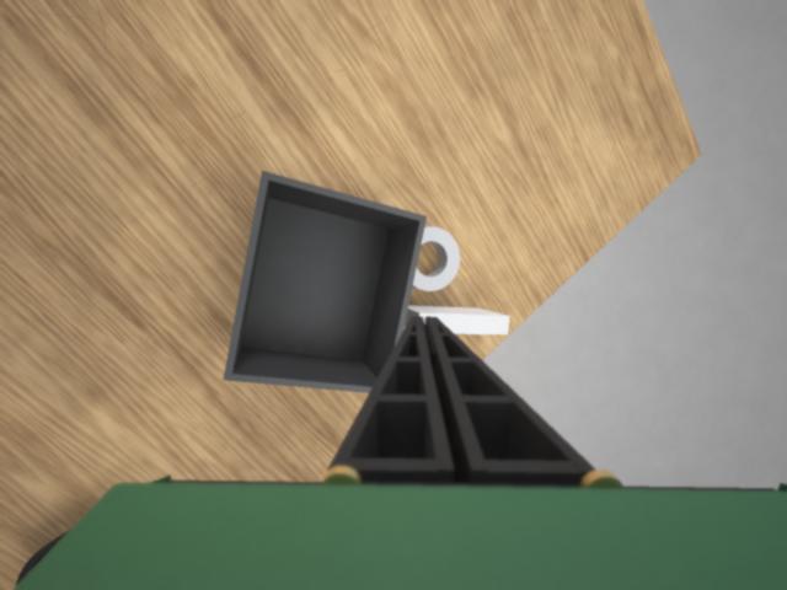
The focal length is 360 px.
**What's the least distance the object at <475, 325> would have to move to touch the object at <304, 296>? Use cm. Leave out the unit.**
2.1

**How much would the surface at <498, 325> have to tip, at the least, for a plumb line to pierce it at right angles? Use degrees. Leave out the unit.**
0

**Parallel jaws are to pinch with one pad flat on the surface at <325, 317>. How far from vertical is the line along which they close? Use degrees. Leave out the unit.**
0

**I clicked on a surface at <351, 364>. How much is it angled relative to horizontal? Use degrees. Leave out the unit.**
89

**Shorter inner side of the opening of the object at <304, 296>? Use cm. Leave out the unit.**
10.2

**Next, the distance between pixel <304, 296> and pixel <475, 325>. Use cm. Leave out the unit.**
14.6

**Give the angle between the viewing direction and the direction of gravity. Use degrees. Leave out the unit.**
20

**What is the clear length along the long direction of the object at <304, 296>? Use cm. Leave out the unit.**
12.1

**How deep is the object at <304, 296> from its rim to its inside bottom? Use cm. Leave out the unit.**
7.2

